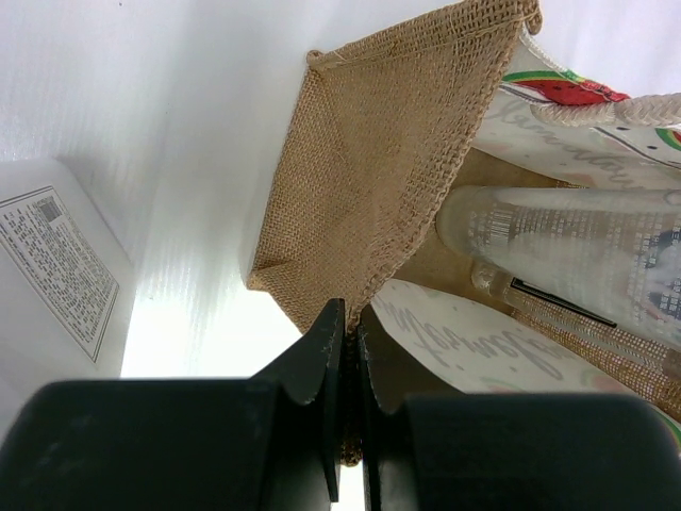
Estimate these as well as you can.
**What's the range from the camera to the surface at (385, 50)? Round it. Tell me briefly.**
Depth: 6 inches.

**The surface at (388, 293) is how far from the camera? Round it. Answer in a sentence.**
I'd say 9 inches.

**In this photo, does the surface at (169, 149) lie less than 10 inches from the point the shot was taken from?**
yes

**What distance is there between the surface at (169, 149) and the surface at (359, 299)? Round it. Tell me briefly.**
approx 6 inches

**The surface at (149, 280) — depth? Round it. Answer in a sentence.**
That's 9 inches.

